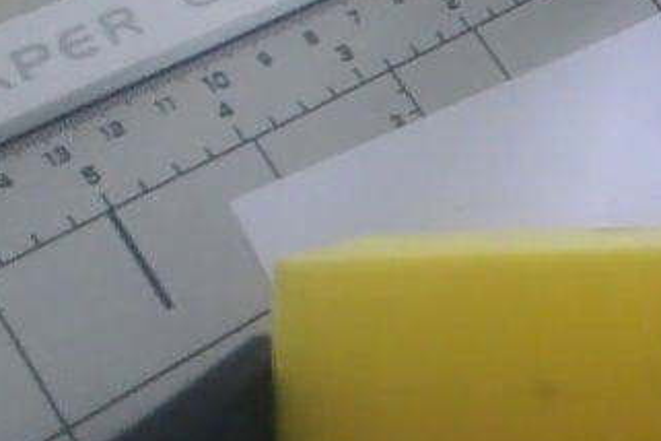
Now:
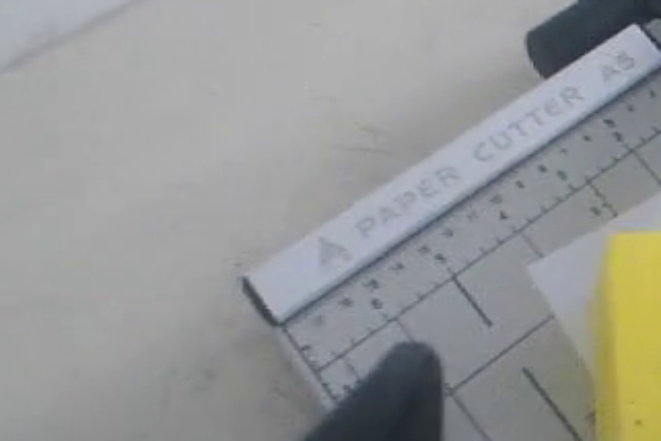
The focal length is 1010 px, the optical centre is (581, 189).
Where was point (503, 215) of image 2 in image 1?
[226, 108]
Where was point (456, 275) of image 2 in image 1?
[115, 207]
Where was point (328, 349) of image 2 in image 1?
out of view
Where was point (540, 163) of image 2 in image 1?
[307, 29]
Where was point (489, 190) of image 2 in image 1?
[204, 63]
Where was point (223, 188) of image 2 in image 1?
out of view
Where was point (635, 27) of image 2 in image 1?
out of view
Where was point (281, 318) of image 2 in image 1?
out of view
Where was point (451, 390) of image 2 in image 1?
[70, 426]
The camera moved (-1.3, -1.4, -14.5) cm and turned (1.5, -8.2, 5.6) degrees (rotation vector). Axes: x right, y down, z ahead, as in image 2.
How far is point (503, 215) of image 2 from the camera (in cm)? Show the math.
Match in image 1: (226, 108)
Lens distortion: small
With the camera's turn undone = (226, 108) rotated by (-1.5, 8.2, -5.6) degrees = (377, 164)
Parallax in x = 377 - 503 = -126 px
Pixels from centre = 377 - 581 = -204 px
Depth = (focal length * move right - pixels from centre * move ahead) / parallax = (1010 * (-1.3) - (-204) * (-14.5)) / (-126) = (-1313 - 2958) / (-126) = -4271 / (-126) = 33.9 cm
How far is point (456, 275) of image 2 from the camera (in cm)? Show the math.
Match in image 1: (115, 207)
Lens distortion: small
With the camera's turn undone = (115, 207) rotated by (-1.5, 8.2, -5.6) degrees = (285, 268)
Parallax in x = 285 - 456 = -171 px
Pixels from centre = 285 - 581 = -296 px
Depth = (focal length * move right - pixels from centre * move ahead) / parallax = (1010 * (-1.3) - (-296) * (-14.5)) / (-171) = (-1313 - 4292) / (-171) = -5605 / (-171) = 32.8 cm
